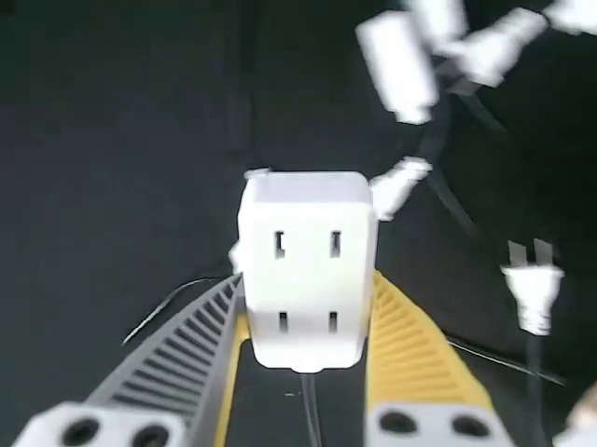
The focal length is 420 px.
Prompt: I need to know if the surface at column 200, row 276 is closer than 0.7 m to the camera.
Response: yes

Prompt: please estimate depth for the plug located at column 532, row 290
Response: 0.252 m

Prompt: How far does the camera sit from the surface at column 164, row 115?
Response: 0.310 m

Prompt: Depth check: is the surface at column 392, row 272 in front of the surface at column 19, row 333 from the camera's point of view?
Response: yes

